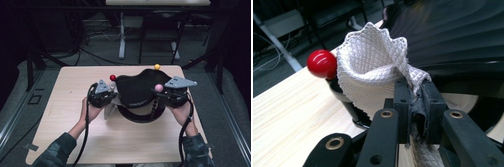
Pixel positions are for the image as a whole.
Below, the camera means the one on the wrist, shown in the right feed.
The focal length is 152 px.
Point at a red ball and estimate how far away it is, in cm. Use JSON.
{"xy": [321, 63], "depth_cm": 15.9}
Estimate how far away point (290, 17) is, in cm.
129.6
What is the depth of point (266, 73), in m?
1.39
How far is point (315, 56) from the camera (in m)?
0.16
